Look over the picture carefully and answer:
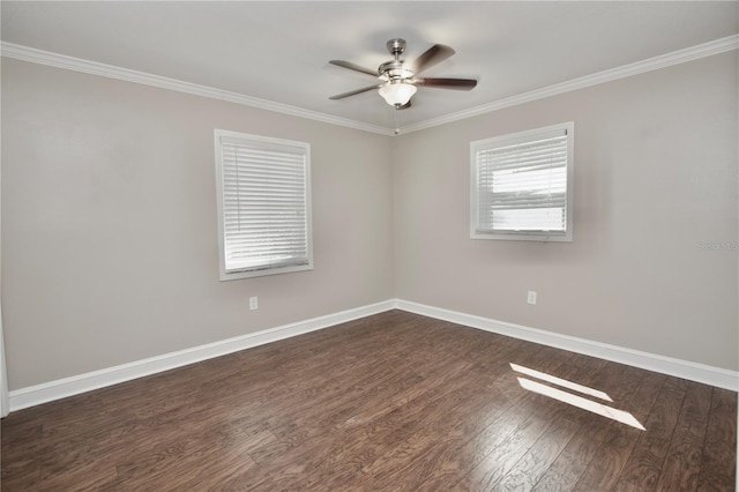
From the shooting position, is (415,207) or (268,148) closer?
(268,148)

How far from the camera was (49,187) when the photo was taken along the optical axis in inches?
101

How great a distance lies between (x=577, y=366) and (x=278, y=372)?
8.46ft

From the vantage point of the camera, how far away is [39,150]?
252cm

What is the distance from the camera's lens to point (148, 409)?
8.12 ft

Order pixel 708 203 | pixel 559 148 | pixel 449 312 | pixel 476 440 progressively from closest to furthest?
pixel 476 440, pixel 708 203, pixel 559 148, pixel 449 312

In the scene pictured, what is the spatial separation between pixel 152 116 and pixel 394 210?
3.01 m

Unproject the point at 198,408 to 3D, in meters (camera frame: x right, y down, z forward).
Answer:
(-1.21, 1.14, 2.48)

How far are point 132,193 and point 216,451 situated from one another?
2.13m

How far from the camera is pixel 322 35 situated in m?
2.36

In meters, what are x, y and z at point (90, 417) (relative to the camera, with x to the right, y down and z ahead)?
(-1.89, 1.16, 2.39)

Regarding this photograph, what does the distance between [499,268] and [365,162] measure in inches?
83.9

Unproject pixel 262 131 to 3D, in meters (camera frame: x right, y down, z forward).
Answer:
(-1.11, -1.19, 3.65)

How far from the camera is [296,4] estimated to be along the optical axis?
6.62 feet

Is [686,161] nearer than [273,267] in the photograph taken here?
Yes

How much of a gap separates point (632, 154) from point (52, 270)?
15.2 ft

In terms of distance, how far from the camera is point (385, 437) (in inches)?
83.4

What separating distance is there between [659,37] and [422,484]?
3.23 m

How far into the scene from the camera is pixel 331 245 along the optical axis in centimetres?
430

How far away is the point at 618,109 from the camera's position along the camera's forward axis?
118 inches

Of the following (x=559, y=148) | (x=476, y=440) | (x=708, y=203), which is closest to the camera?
(x=476, y=440)

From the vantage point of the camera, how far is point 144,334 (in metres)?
3.00

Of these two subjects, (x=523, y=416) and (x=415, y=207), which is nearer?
(x=523, y=416)
